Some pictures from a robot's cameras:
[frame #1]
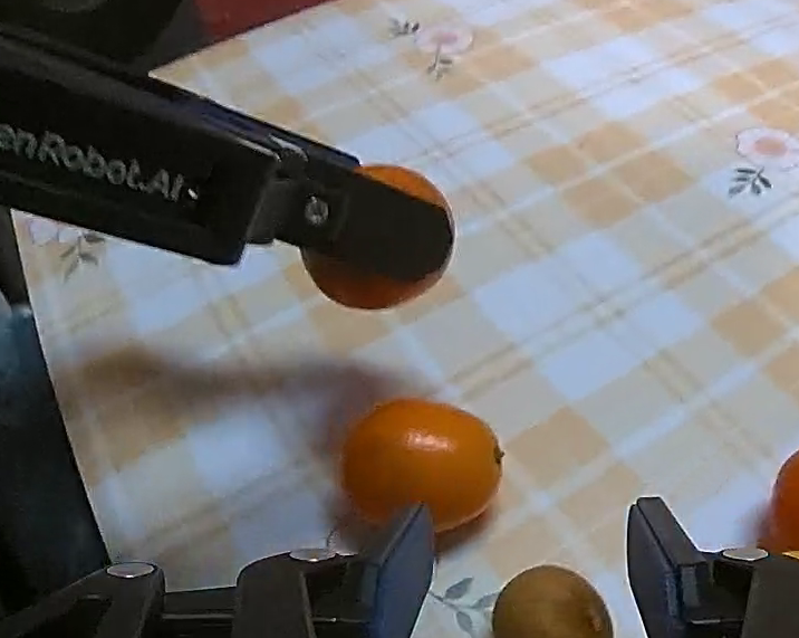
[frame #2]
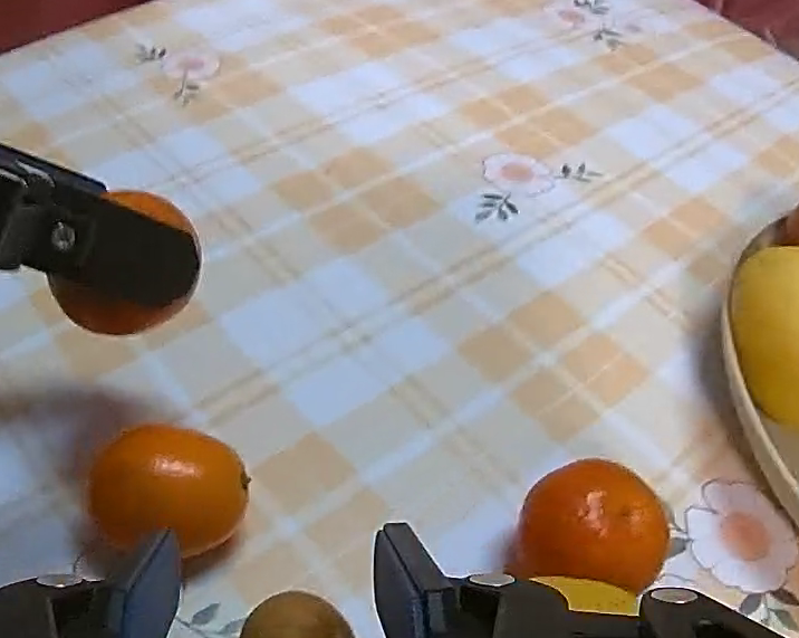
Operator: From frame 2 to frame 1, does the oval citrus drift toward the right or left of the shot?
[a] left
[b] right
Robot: b
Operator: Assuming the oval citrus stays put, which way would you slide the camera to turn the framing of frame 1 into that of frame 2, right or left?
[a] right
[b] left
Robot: a
